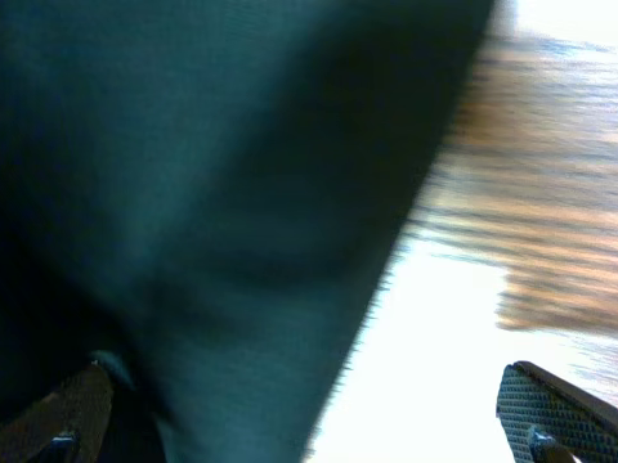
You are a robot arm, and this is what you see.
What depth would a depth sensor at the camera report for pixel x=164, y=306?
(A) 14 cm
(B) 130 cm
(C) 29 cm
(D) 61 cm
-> A
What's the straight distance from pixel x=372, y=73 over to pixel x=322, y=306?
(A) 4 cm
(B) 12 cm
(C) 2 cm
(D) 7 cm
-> D
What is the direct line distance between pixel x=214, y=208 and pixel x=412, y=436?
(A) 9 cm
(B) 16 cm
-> A
